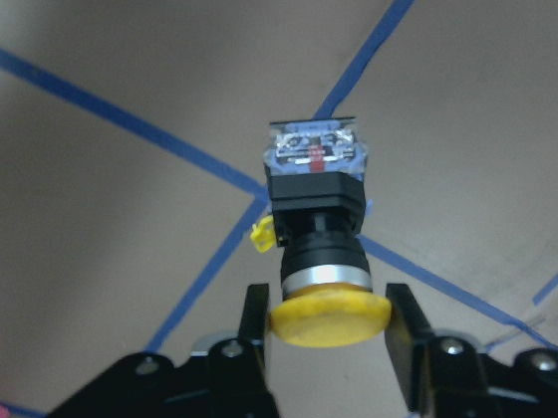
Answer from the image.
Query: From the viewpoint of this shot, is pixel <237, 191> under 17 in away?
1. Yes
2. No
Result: 1
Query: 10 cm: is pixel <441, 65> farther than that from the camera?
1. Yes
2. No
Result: 1
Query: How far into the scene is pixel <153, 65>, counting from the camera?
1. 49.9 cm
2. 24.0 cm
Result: 2
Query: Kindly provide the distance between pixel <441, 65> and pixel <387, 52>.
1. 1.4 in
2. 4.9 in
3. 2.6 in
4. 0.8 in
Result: 1
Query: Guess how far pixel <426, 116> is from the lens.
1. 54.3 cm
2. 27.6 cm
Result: 2
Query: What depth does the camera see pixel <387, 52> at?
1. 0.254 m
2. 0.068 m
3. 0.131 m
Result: 1
